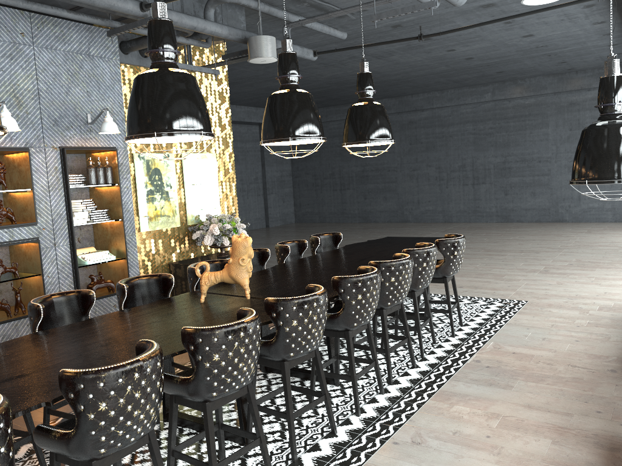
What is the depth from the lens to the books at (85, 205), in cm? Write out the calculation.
Edges: (71, 204), (96, 206)
True size across the line of sight ≈ 30.0 cm
Size in pixels = sqrt((96 - 71)^2 + (206 - 204)^2) = 25 px
Focal length ≈ 540 px
Distance from the camera = focal length * true size / size in pixels = 540 * 30.0 / 25 = 648.0 cm
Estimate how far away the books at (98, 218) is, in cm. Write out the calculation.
Edges: (89, 217), (110, 218)
True size across the line of sight ≈ 25.3 cm
Size in pixels = sqrt((110 - 89)^2 + (218 - 217)^2) = 21 px
Distance from the camera = focal length * true size / size in pixels = 540 * 25.3 / 21 = 650.6 cm
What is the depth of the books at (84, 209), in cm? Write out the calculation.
Edges: (72, 210), (96, 209)
True size across the line of sight ≈ 29.2 cm
Size in pixels = sqrt((96 - 72)^2 + (210 - 209)^2) = 24 px
Distance from the camera = focal length * true size / size in pixels = 540 * 29.2 / 24 = 657.0 cm
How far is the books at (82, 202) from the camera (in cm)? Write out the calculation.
Edges: (71, 203), (93, 201)
True size across the line of sight ≈ 27.2 cm
Size in pixels = sqrt((93 - 71)^2 + (203 - 201)^2) = 22 px
Distance from the camera = focal length * true size / size in pixels = 540 * 27.2 / 22 = 667.6 cm
